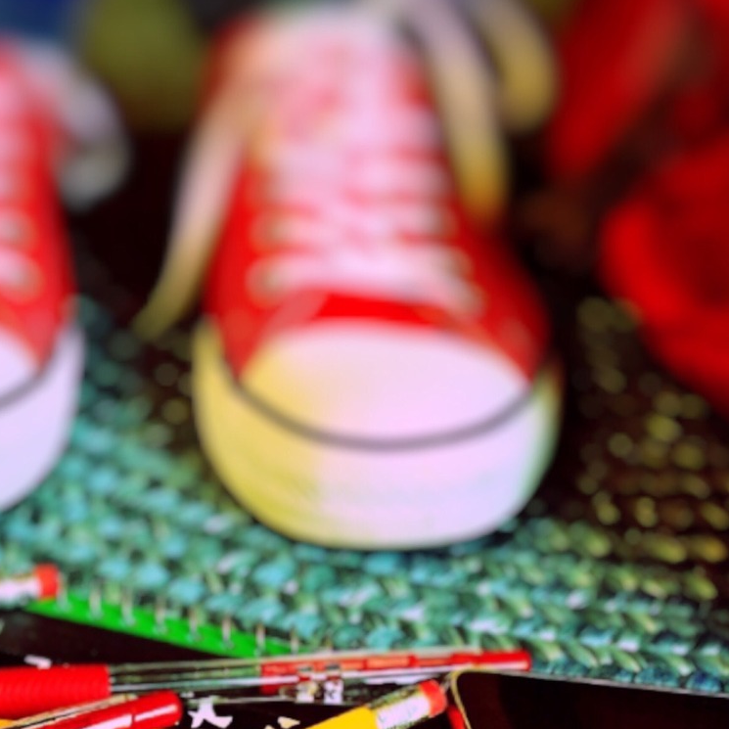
Q: what is distance of the spot at pixel (284, 420) to the camera
A: It's roughly 41.1 cm from the lens.
Q: How far back from the lens is the red canvas shoe seen at (355, 295)?
A: Looks like 44.2 cm.
Q: Need depth of the white shoelace seen at (376, 148) from the camera.
A: The camera is 50.8 cm from the white shoelace seen at (376, 148).
Q: Let me know the depth of the spot at pixel (394, 391).
A: I'd say 40.9 cm.
Q: Report the depth value at the spot at pixel (0, 404).
A: The camera is 41.7 cm from the spot at pixel (0, 404).
Q: How far back from the lens is the spot at pixel (408, 602)?
A: I'd say 40.5 cm.
Q: Distance of the red canvas shoe seen at (355, 295) relative to the white shoelace seen at (376, 148)?
A: The distance is about 8.3 cm.
